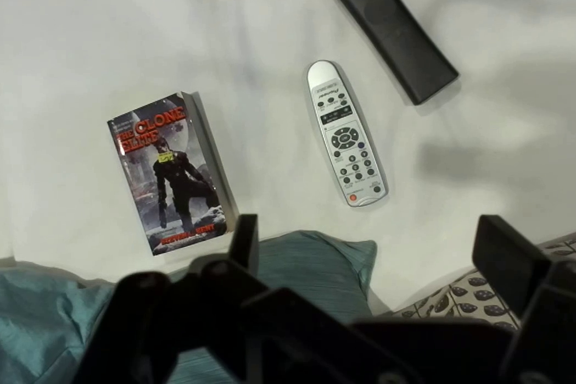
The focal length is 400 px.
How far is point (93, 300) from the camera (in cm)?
50.4
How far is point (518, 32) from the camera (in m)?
0.420
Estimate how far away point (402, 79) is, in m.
0.429
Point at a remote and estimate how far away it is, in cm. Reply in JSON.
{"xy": [347, 141], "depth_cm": 45.3}
